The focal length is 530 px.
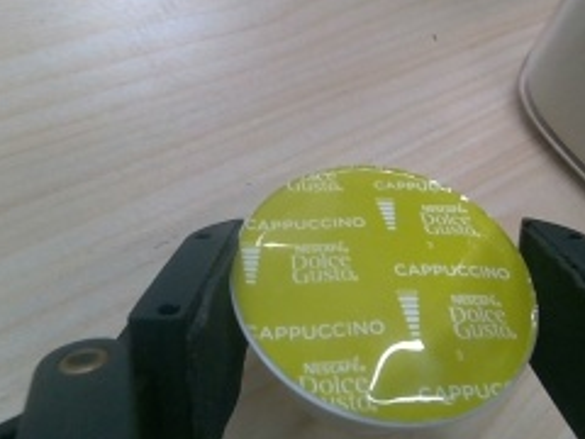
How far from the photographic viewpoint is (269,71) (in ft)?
0.58

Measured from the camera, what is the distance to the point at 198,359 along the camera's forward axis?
0.230 ft

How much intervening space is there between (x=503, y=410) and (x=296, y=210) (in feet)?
0.26

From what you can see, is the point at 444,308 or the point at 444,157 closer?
the point at 444,308

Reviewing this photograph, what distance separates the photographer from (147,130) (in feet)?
0.52

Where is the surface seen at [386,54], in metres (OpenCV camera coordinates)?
(0.034, -0.060, 0.191)

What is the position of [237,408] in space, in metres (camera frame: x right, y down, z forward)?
(-0.012, 0.043, 0.120)

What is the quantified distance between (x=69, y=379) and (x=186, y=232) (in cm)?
8.0

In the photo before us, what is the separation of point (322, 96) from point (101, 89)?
0.07 metres

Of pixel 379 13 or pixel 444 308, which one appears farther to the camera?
pixel 379 13

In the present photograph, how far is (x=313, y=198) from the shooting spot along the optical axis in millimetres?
91

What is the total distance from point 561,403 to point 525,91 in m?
0.14

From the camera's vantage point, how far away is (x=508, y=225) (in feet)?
0.52

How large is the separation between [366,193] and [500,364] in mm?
36

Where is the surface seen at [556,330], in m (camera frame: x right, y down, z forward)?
(0.042, 0.018, 0.080)

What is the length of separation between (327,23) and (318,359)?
6.03 inches

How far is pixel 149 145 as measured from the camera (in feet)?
0.51

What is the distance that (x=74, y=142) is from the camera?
0.15m

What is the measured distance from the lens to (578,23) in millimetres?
152

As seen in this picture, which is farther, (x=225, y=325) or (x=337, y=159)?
(x=337, y=159)

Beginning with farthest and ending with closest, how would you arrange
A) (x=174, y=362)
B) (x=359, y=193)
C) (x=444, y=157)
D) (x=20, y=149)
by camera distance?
(x=444, y=157)
(x=20, y=149)
(x=359, y=193)
(x=174, y=362)

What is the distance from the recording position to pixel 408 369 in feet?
0.23

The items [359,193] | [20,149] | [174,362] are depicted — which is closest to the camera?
[174,362]
